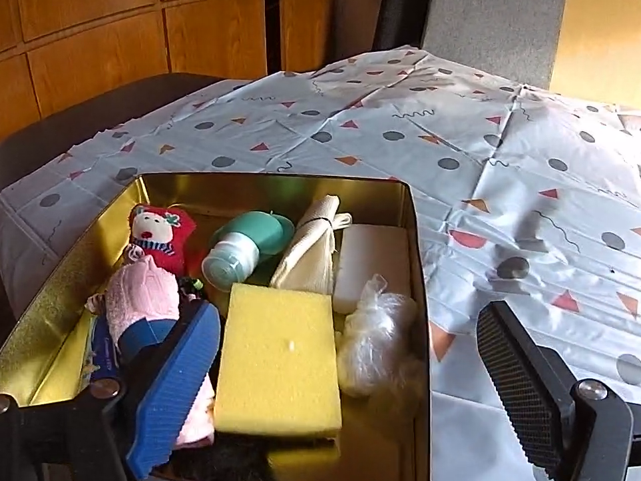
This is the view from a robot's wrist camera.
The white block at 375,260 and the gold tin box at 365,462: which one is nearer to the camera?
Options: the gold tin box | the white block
the gold tin box
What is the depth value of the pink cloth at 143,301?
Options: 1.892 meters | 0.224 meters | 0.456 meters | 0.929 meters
0.224 meters
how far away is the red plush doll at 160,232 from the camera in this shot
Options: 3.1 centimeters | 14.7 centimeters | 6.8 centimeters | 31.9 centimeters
31.9 centimeters
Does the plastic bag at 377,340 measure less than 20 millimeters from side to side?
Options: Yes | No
No
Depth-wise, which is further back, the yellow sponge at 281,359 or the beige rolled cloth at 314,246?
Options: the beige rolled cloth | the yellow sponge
the beige rolled cloth
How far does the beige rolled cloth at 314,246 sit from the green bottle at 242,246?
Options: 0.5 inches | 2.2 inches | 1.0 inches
2.2 inches
